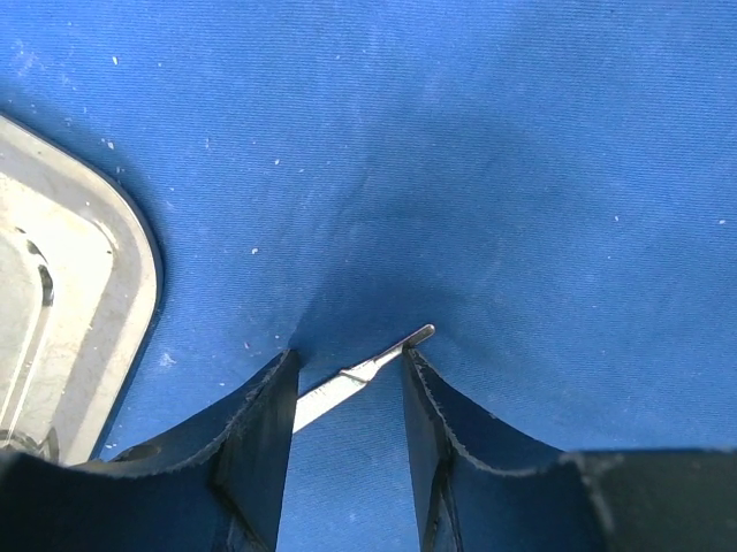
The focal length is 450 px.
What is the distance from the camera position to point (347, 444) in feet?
0.514

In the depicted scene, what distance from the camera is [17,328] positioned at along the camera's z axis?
15.5 centimetres

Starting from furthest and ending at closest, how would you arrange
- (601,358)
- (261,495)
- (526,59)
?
(601,358) > (526,59) > (261,495)

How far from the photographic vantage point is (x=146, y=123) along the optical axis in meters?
0.128

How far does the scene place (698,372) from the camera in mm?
135

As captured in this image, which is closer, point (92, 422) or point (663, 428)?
point (663, 428)

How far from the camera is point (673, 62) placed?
110 mm

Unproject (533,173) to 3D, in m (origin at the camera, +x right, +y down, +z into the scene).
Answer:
(0.043, -0.029, 0.122)

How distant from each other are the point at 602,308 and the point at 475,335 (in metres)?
0.038

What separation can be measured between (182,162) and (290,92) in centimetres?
3.8

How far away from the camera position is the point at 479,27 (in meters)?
0.112

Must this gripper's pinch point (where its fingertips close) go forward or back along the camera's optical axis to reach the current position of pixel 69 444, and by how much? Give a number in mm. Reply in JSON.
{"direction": "forward", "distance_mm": 21}

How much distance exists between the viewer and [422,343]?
0.142m

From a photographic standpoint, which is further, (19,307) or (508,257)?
(19,307)

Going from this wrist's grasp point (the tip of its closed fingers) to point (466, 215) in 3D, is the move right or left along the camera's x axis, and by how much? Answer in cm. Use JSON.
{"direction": "right", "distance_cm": 3.4}

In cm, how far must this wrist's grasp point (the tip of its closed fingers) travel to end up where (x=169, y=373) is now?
6.4

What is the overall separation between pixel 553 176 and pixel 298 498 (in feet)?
0.466

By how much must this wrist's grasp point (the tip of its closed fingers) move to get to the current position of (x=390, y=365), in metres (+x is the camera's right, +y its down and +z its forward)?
(0.013, 0.003, -0.003)

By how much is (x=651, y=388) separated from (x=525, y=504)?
0.119 metres

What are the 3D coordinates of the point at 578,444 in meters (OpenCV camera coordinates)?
(0.067, 0.055, 0.147)

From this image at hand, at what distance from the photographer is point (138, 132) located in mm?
129

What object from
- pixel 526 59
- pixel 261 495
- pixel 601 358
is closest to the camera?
pixel 261 495

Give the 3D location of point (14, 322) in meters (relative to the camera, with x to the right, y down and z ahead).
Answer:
(-0.126, 0.015, 0.154)

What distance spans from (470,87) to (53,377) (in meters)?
0.170

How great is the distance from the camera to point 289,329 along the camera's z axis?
0.145 metres

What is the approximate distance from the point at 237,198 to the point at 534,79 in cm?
8.8
